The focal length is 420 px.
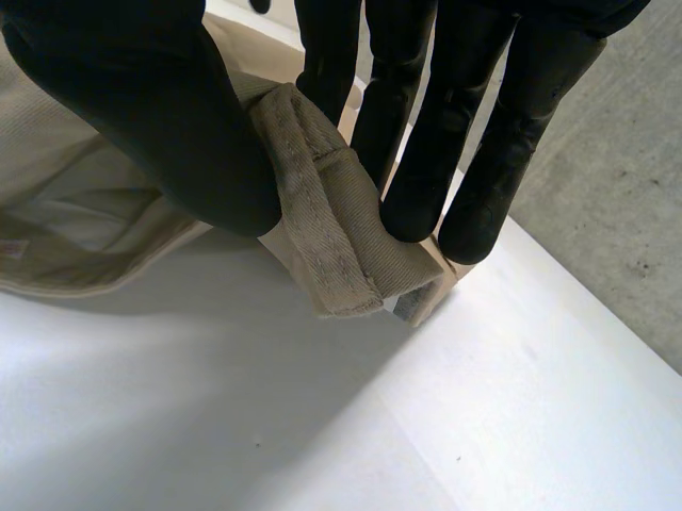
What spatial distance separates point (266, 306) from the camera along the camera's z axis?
0.774 feet

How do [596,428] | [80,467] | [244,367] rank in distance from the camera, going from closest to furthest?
[80,467]
[244,367]
[596,428]

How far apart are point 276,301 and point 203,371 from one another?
0.065 metres

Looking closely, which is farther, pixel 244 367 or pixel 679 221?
pixel 679 221

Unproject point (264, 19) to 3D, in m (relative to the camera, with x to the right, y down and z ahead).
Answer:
(-0.143, -0.461, 0.826)

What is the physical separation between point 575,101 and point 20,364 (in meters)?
0.722

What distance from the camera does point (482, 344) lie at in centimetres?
32.7

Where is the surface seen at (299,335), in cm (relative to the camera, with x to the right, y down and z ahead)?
(-2.1, 4.6, 23.3)

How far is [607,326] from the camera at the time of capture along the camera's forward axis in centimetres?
54.5

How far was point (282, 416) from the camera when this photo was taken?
19.1 cm

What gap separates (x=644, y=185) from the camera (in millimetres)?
581

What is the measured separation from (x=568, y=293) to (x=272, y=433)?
1.642ft

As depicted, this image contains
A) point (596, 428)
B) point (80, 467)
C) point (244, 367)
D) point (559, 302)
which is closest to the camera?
point (80, 467)

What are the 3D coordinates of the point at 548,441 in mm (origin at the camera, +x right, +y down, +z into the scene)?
(142, 128, 280)

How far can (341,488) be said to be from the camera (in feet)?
0.586

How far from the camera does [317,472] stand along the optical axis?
0.179 metres

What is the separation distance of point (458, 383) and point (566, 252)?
475 millimetres

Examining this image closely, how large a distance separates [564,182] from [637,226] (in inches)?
4.62

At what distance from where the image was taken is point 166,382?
0.577 ft

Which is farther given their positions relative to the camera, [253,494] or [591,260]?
[591,260]

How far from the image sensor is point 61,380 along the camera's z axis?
15.7 cm

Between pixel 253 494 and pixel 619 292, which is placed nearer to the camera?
pixel 253 494

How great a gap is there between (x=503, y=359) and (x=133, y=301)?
26.8 cm
